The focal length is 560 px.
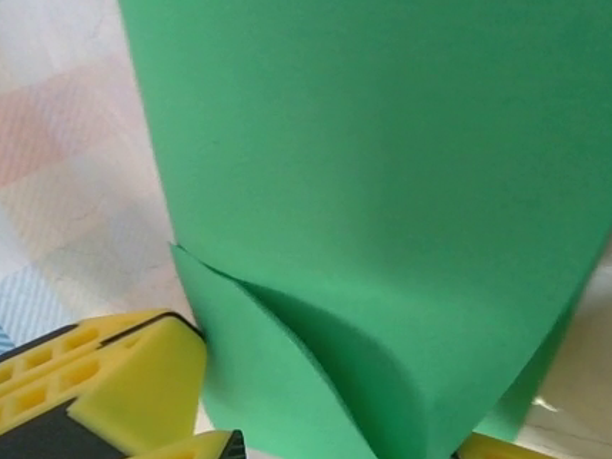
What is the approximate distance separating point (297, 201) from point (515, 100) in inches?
1.80

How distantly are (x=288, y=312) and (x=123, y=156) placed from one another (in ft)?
0.209

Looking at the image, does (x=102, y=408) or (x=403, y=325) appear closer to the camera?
(x=403, y=325)

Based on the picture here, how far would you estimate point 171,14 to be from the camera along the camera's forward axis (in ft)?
0.329

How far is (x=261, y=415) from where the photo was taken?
152 mm

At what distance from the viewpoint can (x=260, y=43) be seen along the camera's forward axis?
0.087 m

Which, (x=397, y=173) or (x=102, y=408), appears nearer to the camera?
(x=397, y=173)

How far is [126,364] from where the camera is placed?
0.134 m

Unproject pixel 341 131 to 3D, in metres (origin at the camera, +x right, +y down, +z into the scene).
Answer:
(0.005, -0.014, 0.084)

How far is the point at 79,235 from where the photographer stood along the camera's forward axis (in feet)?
0.695

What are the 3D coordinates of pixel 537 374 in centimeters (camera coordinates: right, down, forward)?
(3.5, 2.2, 8.3)

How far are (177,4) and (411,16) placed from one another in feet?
0.159

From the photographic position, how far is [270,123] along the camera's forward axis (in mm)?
95

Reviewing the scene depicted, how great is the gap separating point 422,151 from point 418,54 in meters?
0.013

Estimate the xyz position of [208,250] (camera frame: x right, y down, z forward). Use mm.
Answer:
(-23, 5, 134)

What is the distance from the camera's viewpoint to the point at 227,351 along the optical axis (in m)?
0.150

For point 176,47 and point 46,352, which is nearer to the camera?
point 176,47

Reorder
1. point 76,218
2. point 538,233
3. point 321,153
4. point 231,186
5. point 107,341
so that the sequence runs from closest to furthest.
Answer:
point 538,233 < point 321,153 < point 231,186 < point 107,341 < point 76,218

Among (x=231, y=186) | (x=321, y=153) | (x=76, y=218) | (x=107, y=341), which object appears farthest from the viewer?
(x=76, y=218)

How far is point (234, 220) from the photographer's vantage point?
0.119 metres

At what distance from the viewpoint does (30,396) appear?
13.8cm

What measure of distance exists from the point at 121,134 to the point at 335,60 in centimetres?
8.1
